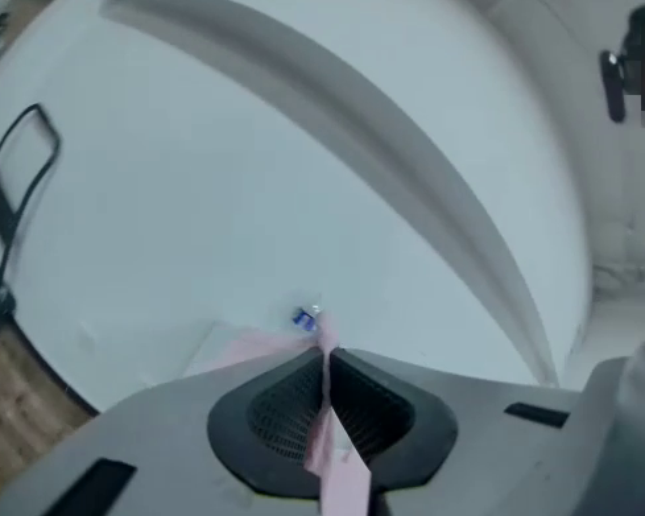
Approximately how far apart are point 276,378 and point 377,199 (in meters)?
0.610

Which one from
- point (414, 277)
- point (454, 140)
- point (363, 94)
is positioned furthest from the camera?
point (414, 277)

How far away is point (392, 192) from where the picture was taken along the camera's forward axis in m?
0.613

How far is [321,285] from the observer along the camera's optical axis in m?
0.583

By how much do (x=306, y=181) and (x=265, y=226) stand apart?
0.174 meters

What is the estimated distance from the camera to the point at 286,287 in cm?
55.7

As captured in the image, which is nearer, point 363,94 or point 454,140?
point 363,94

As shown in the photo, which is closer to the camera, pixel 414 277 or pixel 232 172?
pixel 232 172

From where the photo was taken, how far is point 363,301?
62.4 cm

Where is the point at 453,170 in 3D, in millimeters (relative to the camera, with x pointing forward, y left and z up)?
(487, -378, 251)

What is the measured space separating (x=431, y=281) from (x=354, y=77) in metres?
0.708

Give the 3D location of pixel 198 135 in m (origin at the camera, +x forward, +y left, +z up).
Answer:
(0.458, 0.355, 0.350)

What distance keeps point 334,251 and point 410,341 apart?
46.6cm

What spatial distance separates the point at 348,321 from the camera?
0.617 metres

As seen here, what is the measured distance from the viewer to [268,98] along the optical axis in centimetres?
49.4

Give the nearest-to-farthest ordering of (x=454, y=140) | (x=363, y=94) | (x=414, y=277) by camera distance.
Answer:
1. (x=363, y=94)
2. (x=454, y=140)
3. (x=414, y=277)

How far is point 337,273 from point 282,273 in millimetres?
160

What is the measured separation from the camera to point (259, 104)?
0.491 meters

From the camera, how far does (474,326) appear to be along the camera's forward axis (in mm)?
789

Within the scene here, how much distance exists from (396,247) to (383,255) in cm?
5.6

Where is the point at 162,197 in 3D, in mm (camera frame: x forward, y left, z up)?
(449, 441, 166)

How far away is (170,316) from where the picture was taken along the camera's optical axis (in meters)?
0.475
